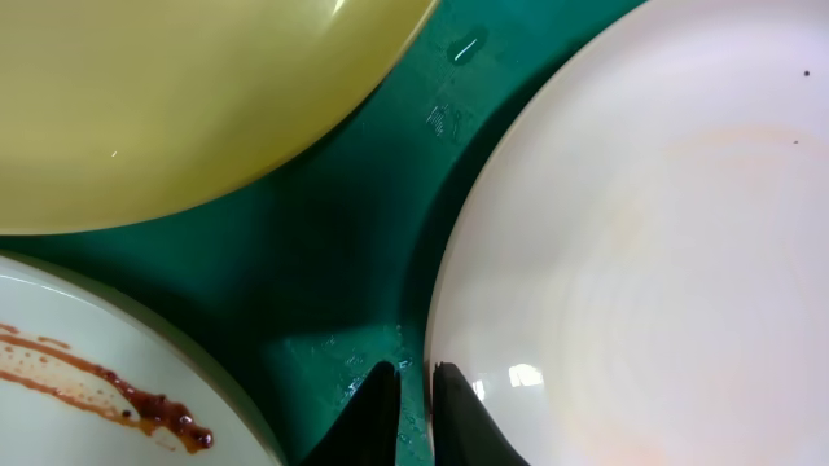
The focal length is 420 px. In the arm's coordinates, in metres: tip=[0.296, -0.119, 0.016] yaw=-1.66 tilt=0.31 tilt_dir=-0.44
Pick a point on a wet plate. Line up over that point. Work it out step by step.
Wet plate: pixel (119, 396)
Spot straight below the gripper: (406, 346)
Gap right in the picture ≈ -0.073 m
Gap up in the picture ≈ -0.011 m
Picture right, in the arm's axes = (cos(yaw), sin(yaw)) = (cos(-1.66), sin(-1.66)) = (-0.089, -0.996)
Picture up, in the arm's axes = (-sin(yaw), cos(yaw)) = (0.996, -0.089)
Move = gap right × picture right + gap up × picture up = -0.073 × (-0.089, -0.996) + (-0.011) × (0.996, -0.089) = (-0.004, 0.074) m
New position = tip + move = (0.296, -0.119) + (-0.004, 0.074) = (0.292, -0.045) m
Distance to move = √((-0.004)² + 0.074²) = 0.074 m
Lined up already (within 0.02 m)? 0.074 ≥ 0.02, so no
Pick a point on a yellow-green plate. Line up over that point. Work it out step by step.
Yellow-green plate: pixel (169, 95)
Spot straight below the gripper: (406, 346)
Gap right in the picture ≈ -0.056 m
Gap up in the picture ≈ 0.063 m
Picture right, in the arm's axes = (cos(yaw), sin(yaw)) = (cos(-1.66), sin(-1.66)) = (-0.089, -0.996)
Picture up, in the arm's axes = (-sin(yaw), cos(yaw)) = (0.996, -0.089)
Move = gap right × picture right + gap up × picture up = -0.056 × (-0.089, -0.996) + 0.063 × (0.996, -0.089) = (0.068, 0.050) m
New position = tip + move = (0.296, -0.119) + (0.068, 0.050) = (0.364, -0.069) m
Distance to move = √(0.068² + 0.050²) = 0.084 m
Lined up already (within 0.02 m)? 0.084 ≥ 0.02, so no
